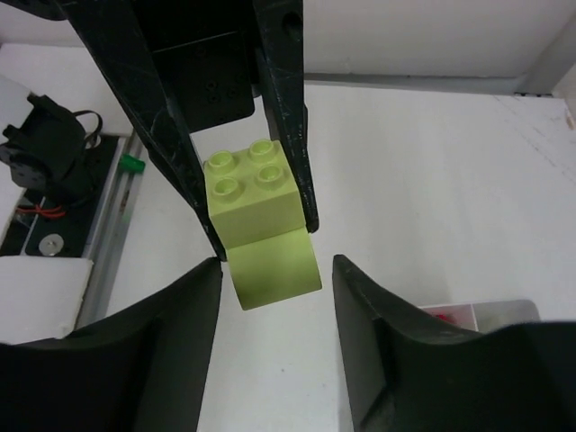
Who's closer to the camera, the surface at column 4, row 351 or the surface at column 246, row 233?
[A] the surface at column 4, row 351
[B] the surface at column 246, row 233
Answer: [A]
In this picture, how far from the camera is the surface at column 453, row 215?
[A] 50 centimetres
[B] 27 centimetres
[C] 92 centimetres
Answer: [A]
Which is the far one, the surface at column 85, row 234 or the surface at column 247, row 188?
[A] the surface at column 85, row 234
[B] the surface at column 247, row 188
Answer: [A]
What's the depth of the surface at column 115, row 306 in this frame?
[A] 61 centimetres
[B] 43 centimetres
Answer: [B]
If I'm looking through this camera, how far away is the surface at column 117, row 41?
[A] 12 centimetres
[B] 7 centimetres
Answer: [A]
